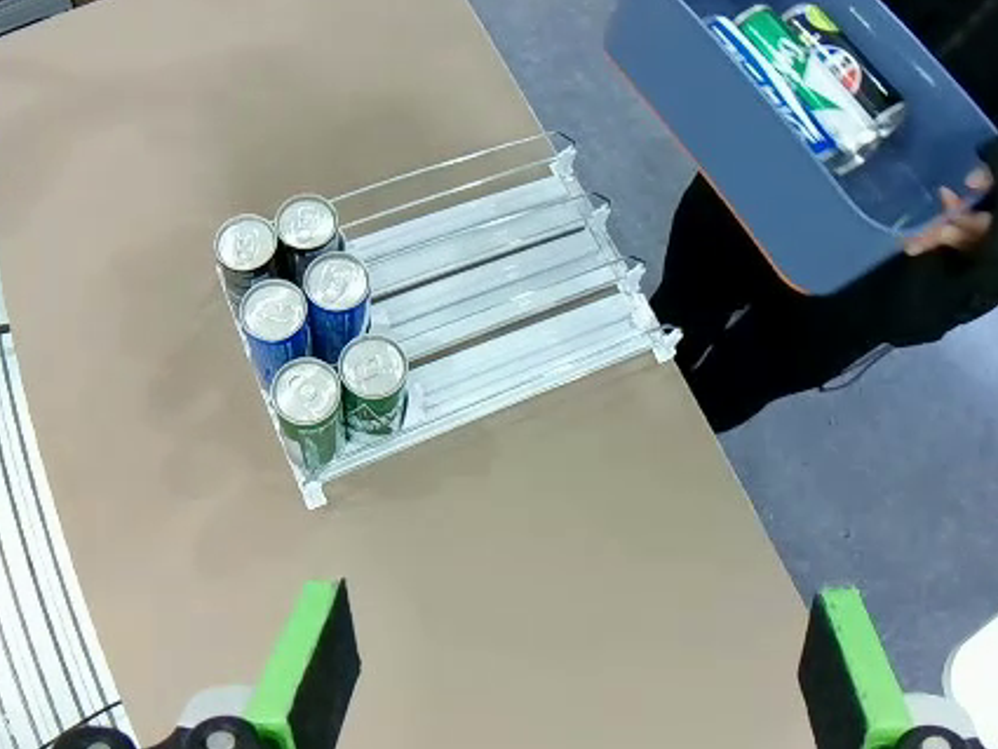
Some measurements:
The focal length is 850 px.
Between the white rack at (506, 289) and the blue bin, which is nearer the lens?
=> blue bin
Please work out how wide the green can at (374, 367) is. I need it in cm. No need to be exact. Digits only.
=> 5
